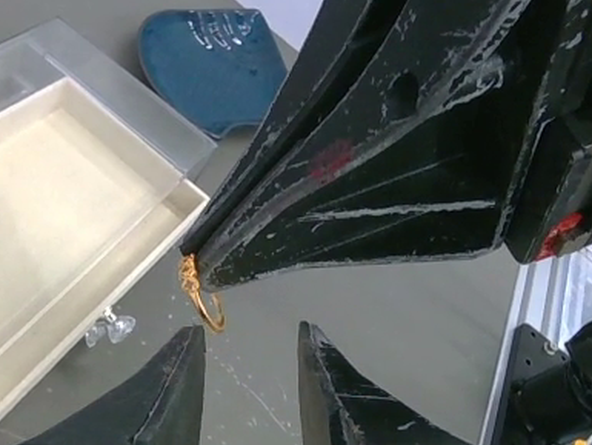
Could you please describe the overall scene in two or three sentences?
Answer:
A scuffed black robot gripper reaches over a grey surface, with a gold-coloured ring at the tip of another black robotic part. To the left is a cream-coloured open drawer with a clear knob and a clear casing, and a glossy blue object lies behind it. Part of some other equipment is visible at the right edge.
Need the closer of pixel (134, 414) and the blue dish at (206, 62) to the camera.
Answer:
pixel (134, 414)
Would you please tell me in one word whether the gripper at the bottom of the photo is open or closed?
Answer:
Open
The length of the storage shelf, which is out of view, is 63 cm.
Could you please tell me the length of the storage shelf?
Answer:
63 cm
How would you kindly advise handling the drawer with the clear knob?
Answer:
Grip the knob and move it gently.
